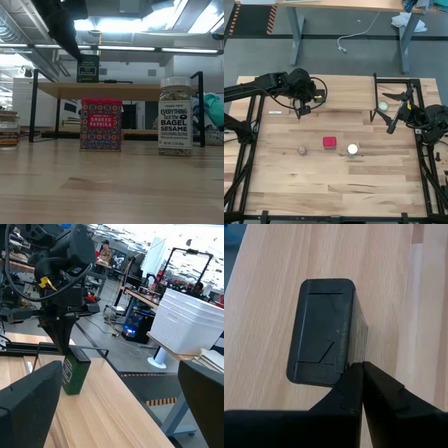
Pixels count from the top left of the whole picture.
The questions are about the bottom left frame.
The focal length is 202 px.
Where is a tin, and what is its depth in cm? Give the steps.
Position in the image: (75, 372)
Opposite edges: (65, 393), (81, 349)
Apparent size = sqrt((81 - 65)**2 + (393 - 349)**2) = 47 px
Physical size ~ 9.3 cm
Depth = focal length * physical size / apparent size = 202 * 9.3 / 47 = 40.0 cm
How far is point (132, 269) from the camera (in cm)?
400.2
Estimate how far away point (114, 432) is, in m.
0.353
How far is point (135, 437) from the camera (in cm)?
35.8
